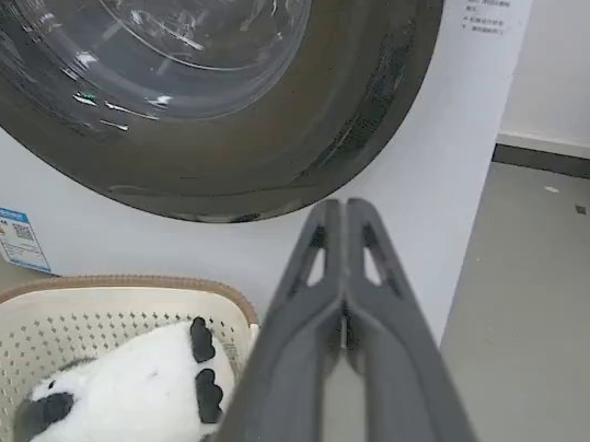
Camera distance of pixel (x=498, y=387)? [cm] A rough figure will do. 67
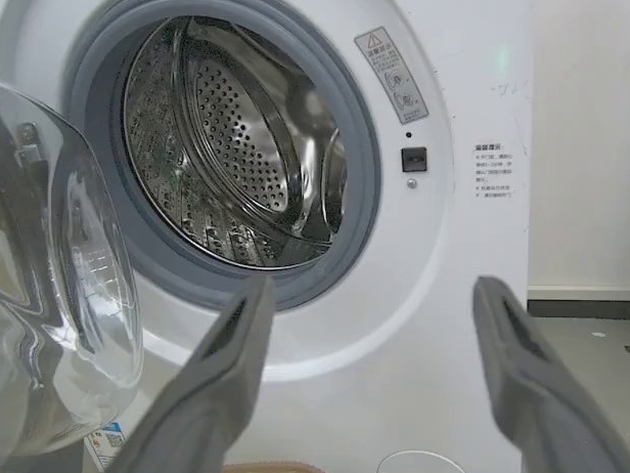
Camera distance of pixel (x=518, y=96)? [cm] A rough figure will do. 38
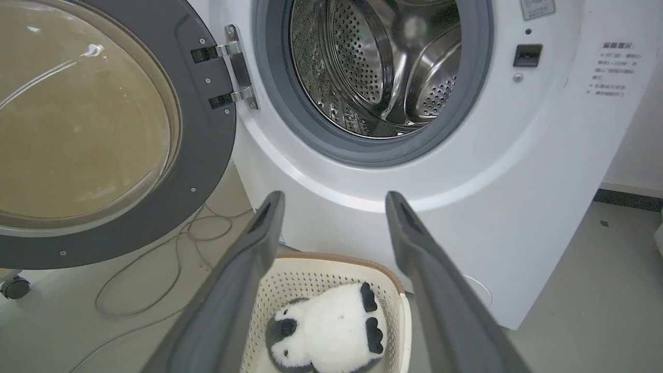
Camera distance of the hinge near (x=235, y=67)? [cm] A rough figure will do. 43
